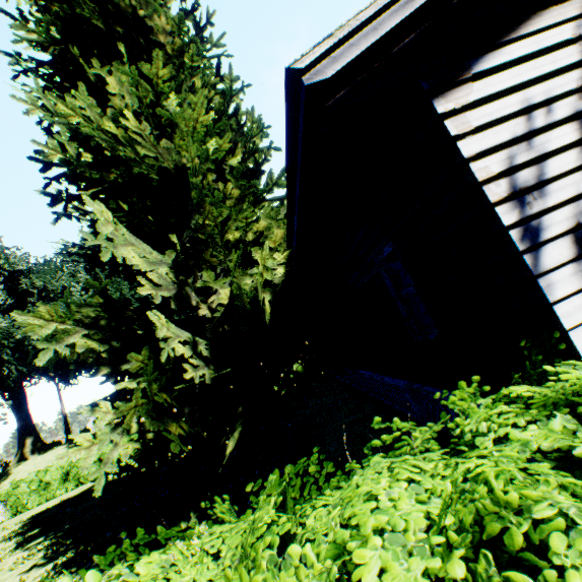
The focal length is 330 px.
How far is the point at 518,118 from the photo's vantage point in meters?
2.89

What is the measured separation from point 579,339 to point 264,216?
20.7 ft

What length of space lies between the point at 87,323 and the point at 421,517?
292 inches

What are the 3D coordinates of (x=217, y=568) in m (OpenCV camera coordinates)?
(-0.37, 1.41, 1.69)

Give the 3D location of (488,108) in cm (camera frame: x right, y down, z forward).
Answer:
(181, -168, 291)

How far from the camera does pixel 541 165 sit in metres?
2.80

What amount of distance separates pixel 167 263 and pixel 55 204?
4803 mm

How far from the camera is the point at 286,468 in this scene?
2.16 m

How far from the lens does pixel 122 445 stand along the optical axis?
6507 millimetres

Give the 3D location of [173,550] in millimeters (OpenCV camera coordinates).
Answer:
(-685, 1506, 1938)

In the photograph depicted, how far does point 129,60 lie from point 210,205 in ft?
26.0

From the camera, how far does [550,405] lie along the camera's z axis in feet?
5.53

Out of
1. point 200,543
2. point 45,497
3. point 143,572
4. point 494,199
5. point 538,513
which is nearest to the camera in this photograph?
point 538,513

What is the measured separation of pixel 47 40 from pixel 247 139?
5.98 m

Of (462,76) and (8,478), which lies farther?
(8,478)

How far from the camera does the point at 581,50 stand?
9.96ft

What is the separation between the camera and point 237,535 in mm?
1784

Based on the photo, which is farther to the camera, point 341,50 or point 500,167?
point 500,167

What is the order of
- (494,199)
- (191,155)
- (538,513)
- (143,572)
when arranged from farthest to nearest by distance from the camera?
(191,155), (494,199), (143,572), (538,513)

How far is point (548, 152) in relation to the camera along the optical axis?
2.83 metres

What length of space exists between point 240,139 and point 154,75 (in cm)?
326

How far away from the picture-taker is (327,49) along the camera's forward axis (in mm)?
2293
